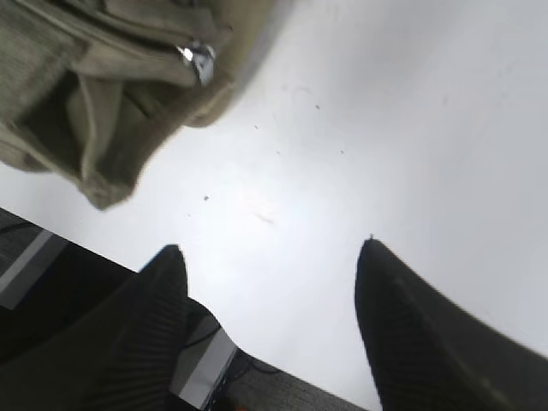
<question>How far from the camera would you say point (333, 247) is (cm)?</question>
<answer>30.9cm</answer>
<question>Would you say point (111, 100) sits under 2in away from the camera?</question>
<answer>no</answer>
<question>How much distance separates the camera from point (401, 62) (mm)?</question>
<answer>264mm</answer>
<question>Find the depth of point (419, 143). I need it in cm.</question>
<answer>27.8cm</answer>
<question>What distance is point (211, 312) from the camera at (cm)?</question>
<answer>34.1cm</answer>
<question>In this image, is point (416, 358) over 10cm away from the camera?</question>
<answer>no</answer>
